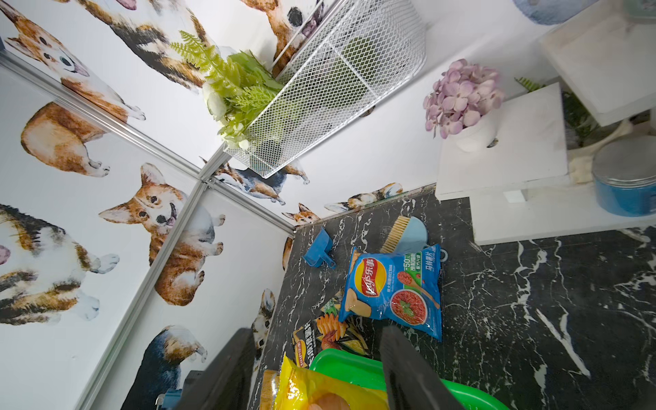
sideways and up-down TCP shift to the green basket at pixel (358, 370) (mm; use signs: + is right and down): [77, 375]
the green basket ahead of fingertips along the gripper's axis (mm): 205
